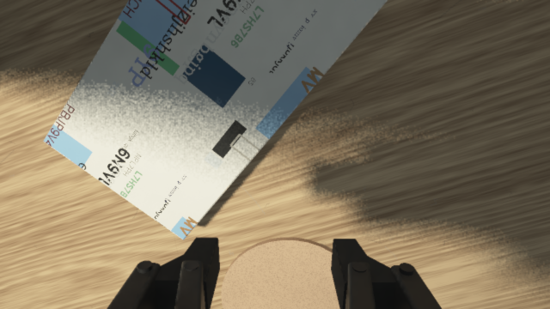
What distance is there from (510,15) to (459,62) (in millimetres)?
35

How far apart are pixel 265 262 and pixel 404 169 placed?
11.7 centimetres

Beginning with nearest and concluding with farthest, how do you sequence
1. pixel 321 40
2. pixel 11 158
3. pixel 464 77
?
pixel 321 40, pixel 464 77, pixel 11 158

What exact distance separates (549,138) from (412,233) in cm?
10.3

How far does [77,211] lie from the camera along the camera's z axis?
9.91 inches

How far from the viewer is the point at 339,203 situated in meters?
0.238

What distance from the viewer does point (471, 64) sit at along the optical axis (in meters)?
0.205

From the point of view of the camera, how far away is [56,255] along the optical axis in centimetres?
26.5

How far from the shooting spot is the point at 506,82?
0.207 meters

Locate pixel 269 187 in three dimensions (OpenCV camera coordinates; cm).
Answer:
(-0.4, 2.3, 23.7)

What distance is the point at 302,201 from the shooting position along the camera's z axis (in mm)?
239

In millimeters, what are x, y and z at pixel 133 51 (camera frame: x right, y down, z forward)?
(-78, -57, 192)

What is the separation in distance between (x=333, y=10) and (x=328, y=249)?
0.517ft

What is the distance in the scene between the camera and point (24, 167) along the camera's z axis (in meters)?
0.243

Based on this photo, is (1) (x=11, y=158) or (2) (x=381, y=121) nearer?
(2) (x=381, y=121)

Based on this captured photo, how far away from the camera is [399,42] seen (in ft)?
0.667

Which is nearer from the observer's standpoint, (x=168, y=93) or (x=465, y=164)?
(x=168, y=93)
